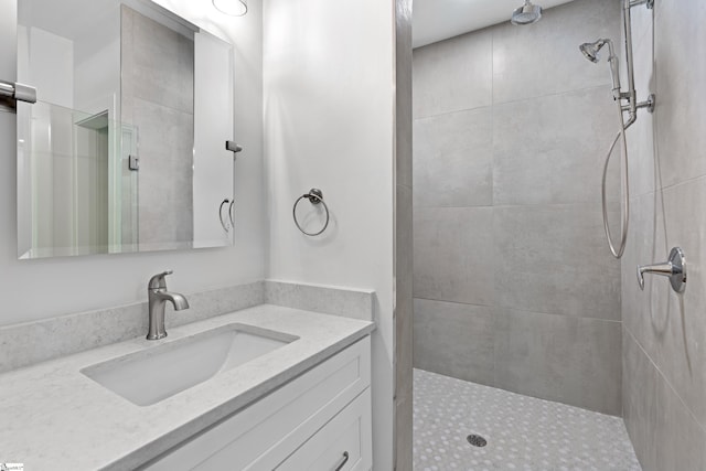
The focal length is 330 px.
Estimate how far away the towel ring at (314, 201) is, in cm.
134.4
